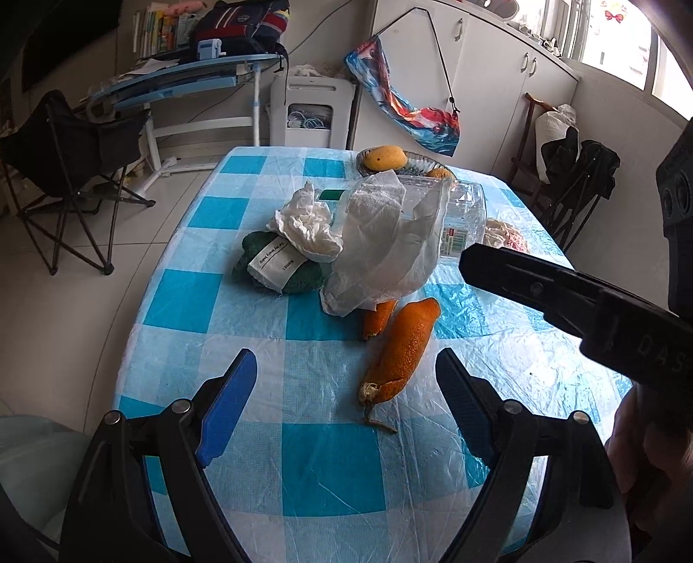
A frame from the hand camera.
The image puts the spot at column 262, row 124 at a depth of 106 cm.
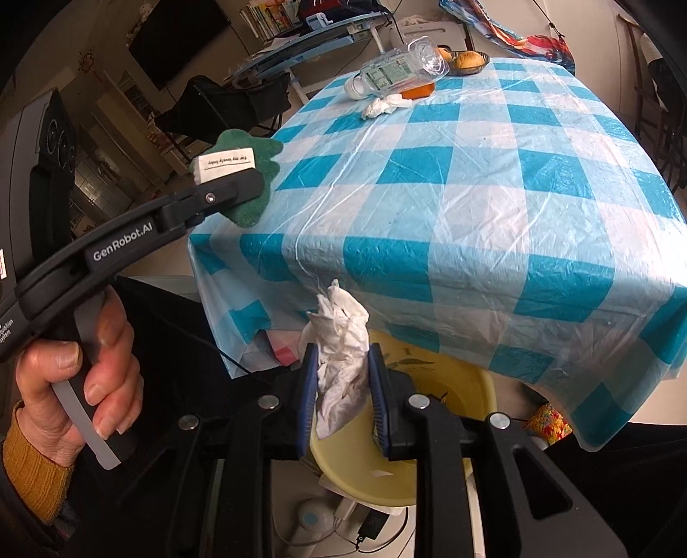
The image puts the spot at column 237, row 78 at a depth of 112 cm.
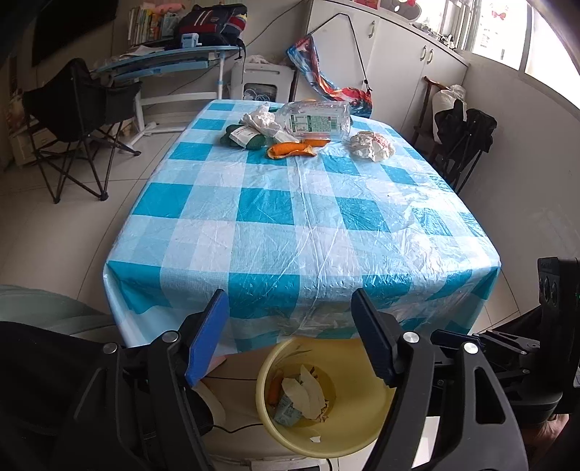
The image puts the spot at column 425, row 279 at a depth of 19 cm.
